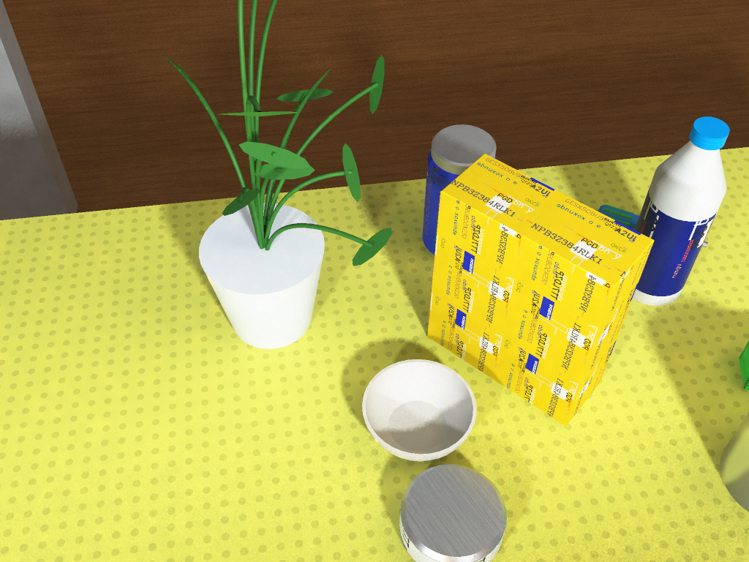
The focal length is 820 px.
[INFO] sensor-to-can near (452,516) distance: 648 mm
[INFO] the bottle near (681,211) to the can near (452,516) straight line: 341 mm
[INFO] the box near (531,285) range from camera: 656 mm
